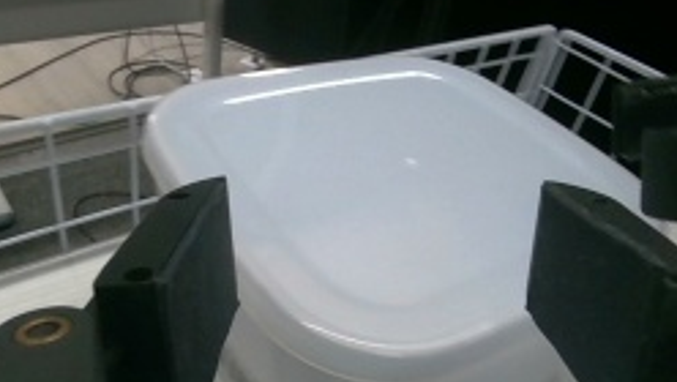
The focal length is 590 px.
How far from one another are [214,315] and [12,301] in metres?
0.115

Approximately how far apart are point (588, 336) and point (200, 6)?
161.5 centimetres

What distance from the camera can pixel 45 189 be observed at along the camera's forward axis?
1556 mm

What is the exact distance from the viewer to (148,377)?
0.078 metres

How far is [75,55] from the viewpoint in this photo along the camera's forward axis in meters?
2.018

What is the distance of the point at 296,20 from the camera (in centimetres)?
159.8

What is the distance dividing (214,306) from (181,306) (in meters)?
0.017

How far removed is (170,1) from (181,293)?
158.8 centimetres

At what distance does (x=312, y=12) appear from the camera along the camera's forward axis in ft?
5.055

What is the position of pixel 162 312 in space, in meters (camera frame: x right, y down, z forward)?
(-0.023, 0.016, 0.076)

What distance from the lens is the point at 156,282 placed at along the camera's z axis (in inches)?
2.97

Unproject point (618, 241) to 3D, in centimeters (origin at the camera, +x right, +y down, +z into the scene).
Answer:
(4.1, 0.7, 8.6)

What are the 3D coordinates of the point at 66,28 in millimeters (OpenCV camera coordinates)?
(-668, -397, 1486)

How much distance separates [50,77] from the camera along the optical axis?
1.880m

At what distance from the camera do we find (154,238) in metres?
0.088

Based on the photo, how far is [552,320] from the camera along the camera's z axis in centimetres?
10.4
